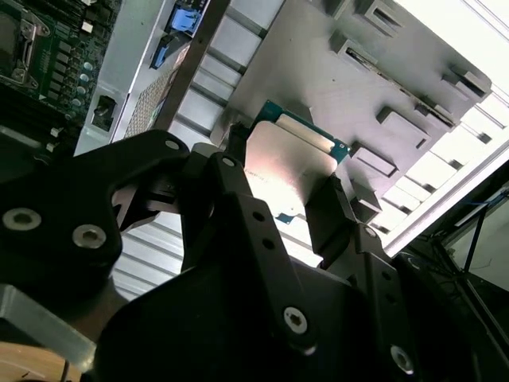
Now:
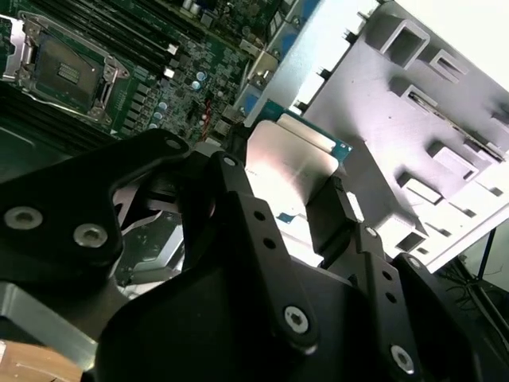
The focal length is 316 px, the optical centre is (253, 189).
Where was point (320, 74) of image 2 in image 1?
[255, 32]
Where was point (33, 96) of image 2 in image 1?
out of view
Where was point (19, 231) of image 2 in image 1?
on the gripper
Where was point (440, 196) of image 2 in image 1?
[394, 167]
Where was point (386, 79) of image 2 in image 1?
[325, 37]
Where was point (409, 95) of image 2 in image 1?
[347, 52]
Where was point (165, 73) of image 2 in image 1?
[83, 27]
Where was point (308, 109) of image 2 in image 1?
[246, 72]
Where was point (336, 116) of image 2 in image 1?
[277, 79]
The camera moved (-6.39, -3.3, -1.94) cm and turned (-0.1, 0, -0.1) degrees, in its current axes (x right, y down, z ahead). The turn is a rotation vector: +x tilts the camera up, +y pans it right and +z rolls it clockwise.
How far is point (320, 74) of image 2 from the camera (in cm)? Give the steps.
In image 1: (255, 32)
Lens distortion: small
Corrected for the turn = (255, 32) rotated by (0.1, 0, 0.1) degrees = (255, 31)
Disparity in x = 255 − 320 = -65 px
Pixels from centre = 255 − 253 = 2 px
Depth = (focal length × move right − pixels from centre × move ahead) ÷ disparity = (316 × (-6.39) − 2 × (-1.94)) ÷ (-65) = (-2019.24 − (-3.88)) ÷ (-65) = -2015.36 ÷ (-65) = 31.0 cm
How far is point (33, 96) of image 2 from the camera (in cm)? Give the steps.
In image 1: out of view, so can't triangulate
Depth by eye ≈ 30.9 cm
